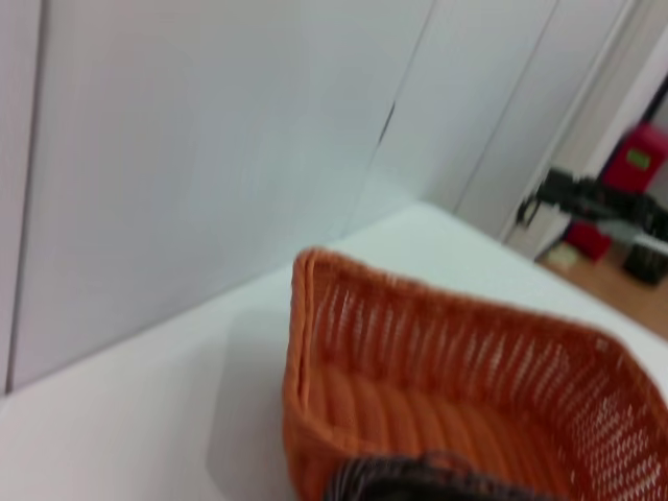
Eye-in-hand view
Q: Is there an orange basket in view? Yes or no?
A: yes
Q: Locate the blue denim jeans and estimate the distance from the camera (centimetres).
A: no blue denim jeans visible
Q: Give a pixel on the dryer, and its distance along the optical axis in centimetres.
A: not in view
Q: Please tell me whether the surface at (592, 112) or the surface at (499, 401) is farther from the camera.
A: the surface at (592, 112)
